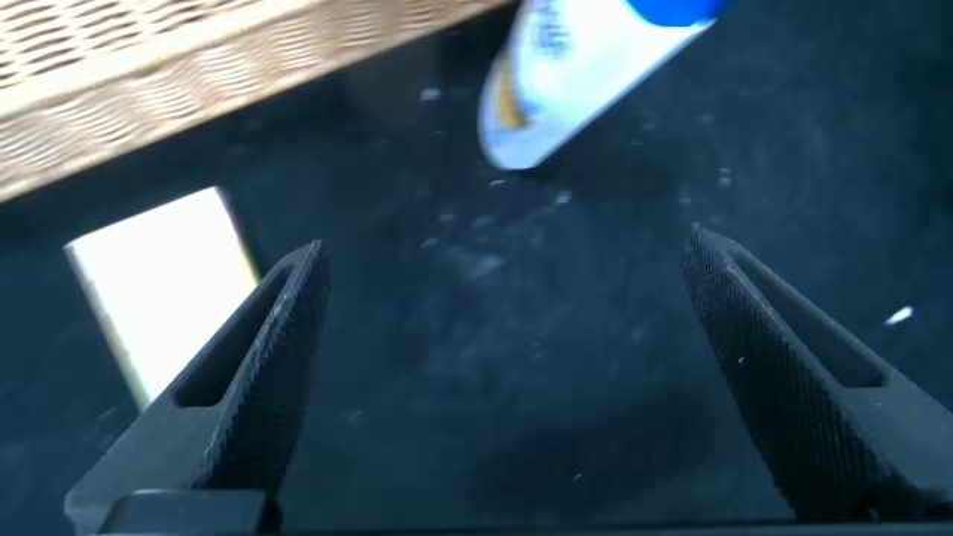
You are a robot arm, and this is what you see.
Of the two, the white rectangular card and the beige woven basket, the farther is the white rectangular card.
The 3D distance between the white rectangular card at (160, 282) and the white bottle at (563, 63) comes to 19.3 cm.
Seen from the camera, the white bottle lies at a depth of 15.7 cm.
